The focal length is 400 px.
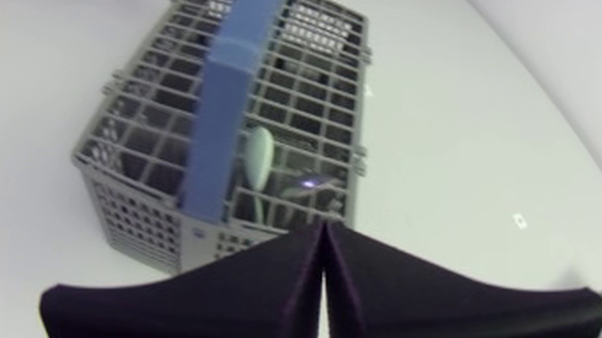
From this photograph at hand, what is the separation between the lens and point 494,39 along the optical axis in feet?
2.097

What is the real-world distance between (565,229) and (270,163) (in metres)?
0.405

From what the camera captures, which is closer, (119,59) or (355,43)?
(355,43)

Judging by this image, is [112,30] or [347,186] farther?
[112,30]

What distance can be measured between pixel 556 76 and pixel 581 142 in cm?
12.2

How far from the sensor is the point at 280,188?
21.5 cm

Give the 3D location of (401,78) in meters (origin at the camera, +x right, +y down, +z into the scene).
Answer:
(0.125, -0.112, 0.486)

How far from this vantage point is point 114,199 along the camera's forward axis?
20.7 centimetres

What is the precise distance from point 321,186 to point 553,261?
1.101 feet

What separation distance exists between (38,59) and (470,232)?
0.478 m

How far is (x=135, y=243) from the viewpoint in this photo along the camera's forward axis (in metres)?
0.247

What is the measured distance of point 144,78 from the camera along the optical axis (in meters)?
0.225

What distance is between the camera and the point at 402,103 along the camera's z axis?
45.8 cm

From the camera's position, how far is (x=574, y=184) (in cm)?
47.3

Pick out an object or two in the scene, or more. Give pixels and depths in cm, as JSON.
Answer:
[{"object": "basket", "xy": [162, 130], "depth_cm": 20.0}, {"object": "pale green handle", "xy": [261, 160], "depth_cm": 21.2}]

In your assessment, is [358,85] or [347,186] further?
[358,85]

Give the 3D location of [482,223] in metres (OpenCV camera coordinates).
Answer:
(0.187, 0.061, 0.388)

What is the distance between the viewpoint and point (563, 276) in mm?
374
